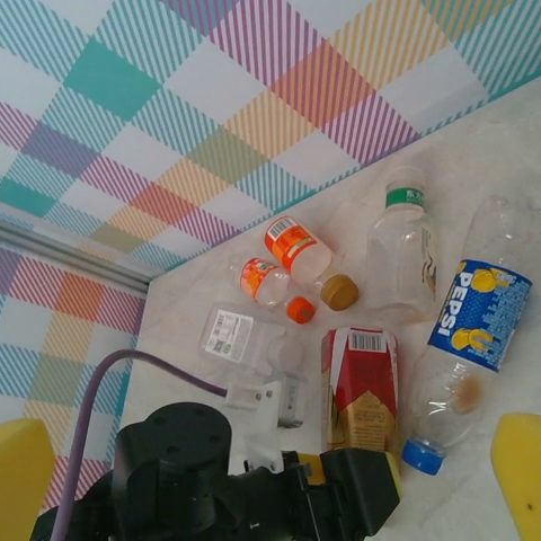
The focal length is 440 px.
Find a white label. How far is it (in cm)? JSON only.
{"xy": [234, 335], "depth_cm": 57.6}
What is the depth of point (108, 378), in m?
0.915
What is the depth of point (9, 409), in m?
0.777
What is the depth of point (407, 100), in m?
0.503
